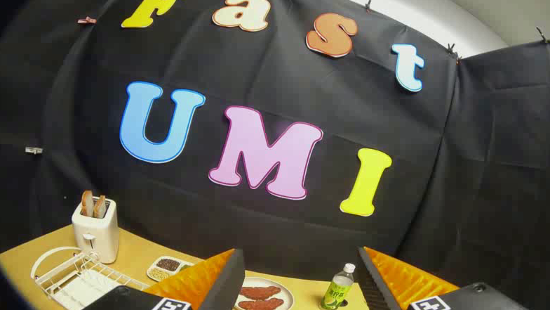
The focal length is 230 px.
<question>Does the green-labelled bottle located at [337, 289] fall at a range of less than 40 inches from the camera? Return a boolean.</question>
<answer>True</answer>
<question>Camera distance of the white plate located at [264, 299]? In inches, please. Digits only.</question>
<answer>21.2</answer>
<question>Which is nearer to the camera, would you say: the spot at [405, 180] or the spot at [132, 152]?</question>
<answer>spot at [132, 152]</answer>
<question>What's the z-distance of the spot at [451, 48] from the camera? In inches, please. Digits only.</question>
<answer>35.0</answer>
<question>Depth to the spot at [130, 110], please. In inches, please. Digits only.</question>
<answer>28.7</answer>
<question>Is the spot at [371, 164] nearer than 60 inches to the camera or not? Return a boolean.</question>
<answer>True</answer>
